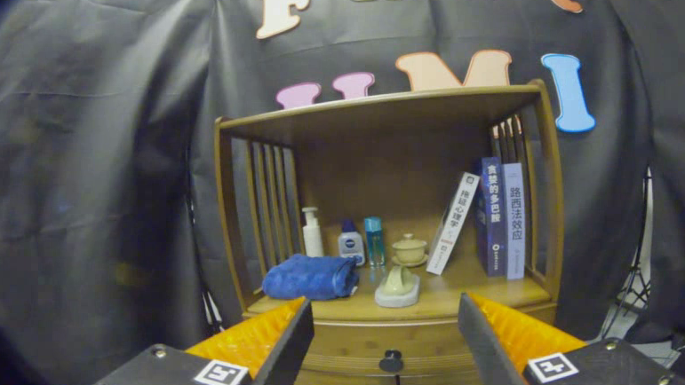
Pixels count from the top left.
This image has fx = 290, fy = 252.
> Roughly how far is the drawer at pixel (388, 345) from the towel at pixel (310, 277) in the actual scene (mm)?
~200 millimetres
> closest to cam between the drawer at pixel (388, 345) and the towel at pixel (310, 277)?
the drawer
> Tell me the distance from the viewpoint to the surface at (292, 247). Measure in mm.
~714 millimetres
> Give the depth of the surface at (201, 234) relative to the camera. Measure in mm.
~826 millimetres
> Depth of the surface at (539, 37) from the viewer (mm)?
~662 millimetres
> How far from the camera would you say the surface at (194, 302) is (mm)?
~762 millimetres
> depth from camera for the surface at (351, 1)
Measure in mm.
~786 millimetres
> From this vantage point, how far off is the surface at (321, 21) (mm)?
~811 millimetres
